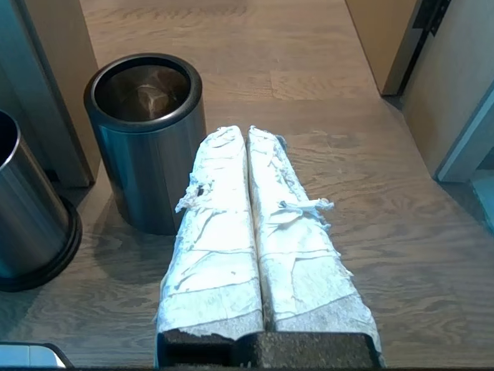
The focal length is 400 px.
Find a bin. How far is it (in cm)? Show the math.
Position in the image: (145, 108)
Endpoints: (139, 54), (155, 234)
Apparent size = sqrt((155 - 139)^2 + (234 - 54)^2) = 181 px
Physical size: about 37.1 cm
Distance = focal length * physical size / apparent size = 400 * 37.1 / 181 = 82.0 cm
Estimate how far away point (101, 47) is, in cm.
133.6
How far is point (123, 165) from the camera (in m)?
0.724
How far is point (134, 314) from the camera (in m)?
0.768
